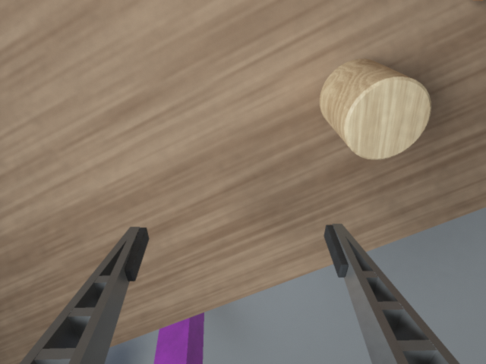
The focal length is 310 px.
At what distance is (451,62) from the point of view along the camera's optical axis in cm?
15.0

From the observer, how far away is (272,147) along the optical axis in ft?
0.548

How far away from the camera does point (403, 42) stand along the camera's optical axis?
0.470 ft

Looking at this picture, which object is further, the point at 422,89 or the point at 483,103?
the point at 483,103

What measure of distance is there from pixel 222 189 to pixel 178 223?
0.037 meters

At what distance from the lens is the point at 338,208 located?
19.4 centimetres

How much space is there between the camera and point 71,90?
0.469ft

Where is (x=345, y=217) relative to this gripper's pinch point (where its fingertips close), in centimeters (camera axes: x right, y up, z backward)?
(6.8, -0.6, -9.3)

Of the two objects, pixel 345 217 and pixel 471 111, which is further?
pixel 345 217

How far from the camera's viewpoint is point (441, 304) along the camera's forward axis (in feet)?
5.828

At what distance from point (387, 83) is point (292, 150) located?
0.063 meters

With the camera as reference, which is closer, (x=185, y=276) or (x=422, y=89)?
(x=422, y=89)

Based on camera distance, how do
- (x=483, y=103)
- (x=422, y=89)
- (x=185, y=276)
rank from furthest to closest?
(x=185, y=276)
(x=483, y=103)
(x=422, y=89)

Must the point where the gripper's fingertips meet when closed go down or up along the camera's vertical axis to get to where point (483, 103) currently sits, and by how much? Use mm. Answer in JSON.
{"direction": "up", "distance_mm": 59}

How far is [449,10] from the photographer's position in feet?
0.450

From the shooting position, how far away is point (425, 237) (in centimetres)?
147.1

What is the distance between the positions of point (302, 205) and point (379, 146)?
7.1 cm

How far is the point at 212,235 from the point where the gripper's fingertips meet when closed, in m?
0.096

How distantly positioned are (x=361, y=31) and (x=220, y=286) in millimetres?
182

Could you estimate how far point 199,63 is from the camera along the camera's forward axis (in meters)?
0.141

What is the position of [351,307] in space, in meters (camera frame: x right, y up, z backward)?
(0.607, -0.705, -1.723)

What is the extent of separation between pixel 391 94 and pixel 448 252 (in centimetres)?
176.9

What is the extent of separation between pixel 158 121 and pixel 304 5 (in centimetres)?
8.5

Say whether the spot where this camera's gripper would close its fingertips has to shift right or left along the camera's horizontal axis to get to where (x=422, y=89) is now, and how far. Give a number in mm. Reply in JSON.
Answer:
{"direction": "right", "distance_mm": 71}

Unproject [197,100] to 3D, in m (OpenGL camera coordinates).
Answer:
(-0.022, 0.040, -0.150)

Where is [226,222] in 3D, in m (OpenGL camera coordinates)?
(-0.010, -0.025, -0.192)

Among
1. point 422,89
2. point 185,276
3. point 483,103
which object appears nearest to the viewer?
point 422,89
